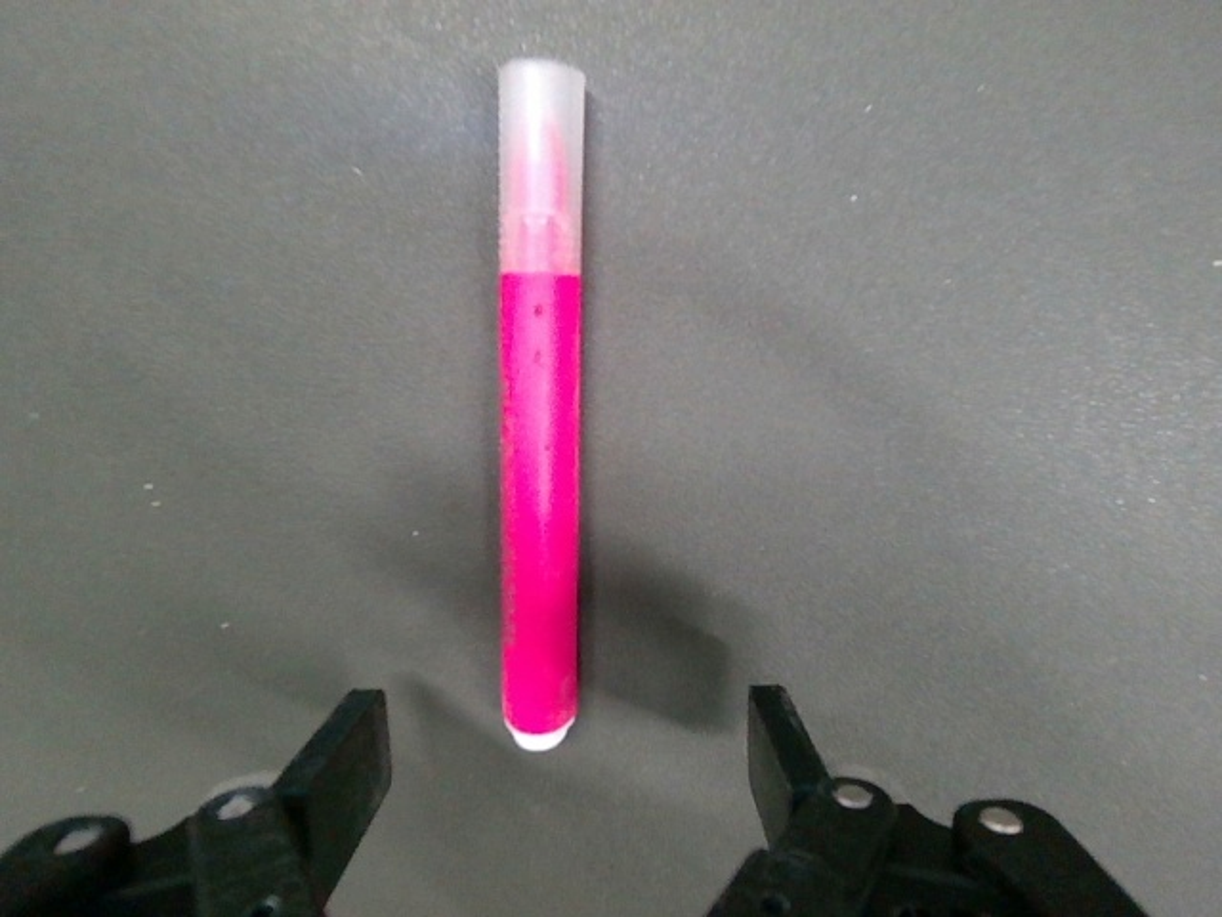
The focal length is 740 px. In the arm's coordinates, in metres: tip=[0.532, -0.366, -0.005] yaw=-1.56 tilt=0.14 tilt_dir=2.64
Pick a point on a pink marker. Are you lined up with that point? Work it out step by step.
Pink marker: pixel (541, 497)
Where the gripper would land: (574, 727)
Error right in the picture ≈ -0.002 m
Error up in the picture ≈ 0.058 m
Picture right, in the arm's axes = (cos(yaw), sin(yaw)) = (cos(-1.56), sin(-1.56)) = (0.011, -1.000)
Picture up, in the arm's axes = (-sin(yaw), cos(yaw)) = (1.000, 0.011)
Move = error right × picture right + error up × picture up = -0.002 × (0.011, -1.000) + 0.058 × (1.000, 0.011) = (0.058, 0.003) m
Target = tip + move = (0.532, -0.366) + (0.058, 0.003) = (0.590, -0.363) m
Distance to move = √(0.058² + 0.003²) = 0.058 m
Lined up (within 0.02 m)? 0.058 ≥ 0.02, so no
